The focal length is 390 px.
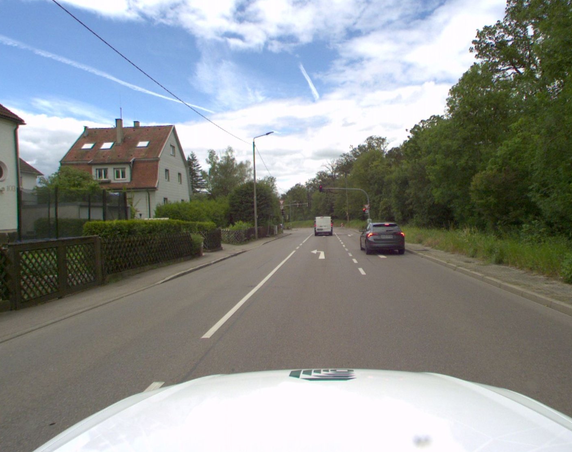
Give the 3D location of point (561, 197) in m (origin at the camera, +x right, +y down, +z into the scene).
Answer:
(10.80, -1.07, 14.57)

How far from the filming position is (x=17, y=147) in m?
22.2

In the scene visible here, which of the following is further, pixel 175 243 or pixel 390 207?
pixel 390 207

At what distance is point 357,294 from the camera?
8.03 m

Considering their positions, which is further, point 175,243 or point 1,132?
point 1,132

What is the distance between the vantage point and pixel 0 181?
21.0 meters

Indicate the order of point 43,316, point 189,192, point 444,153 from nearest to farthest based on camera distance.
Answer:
1. point 43,316
2. point 444,153
3. point 189,192

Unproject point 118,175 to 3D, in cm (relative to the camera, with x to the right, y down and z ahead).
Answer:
(-1653, -493, 4065)

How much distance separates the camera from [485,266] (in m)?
11.2

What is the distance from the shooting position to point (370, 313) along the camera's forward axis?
21.1 ft

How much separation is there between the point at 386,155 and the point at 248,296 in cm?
6820

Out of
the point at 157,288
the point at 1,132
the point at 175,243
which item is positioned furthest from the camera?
the point at 1,132

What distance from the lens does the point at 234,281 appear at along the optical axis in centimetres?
1074

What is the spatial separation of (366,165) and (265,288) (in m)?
62.4

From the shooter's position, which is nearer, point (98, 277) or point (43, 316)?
point (43, 316)

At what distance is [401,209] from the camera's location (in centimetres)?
4751

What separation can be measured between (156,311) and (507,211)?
837 inches

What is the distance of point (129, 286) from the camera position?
35.8 ft

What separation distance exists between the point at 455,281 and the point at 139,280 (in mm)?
8727

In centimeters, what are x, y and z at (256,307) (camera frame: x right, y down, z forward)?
(-51, 145, 723)

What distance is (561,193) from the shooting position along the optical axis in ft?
48.5

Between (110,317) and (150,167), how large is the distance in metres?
34.6

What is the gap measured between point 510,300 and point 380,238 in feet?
31.6
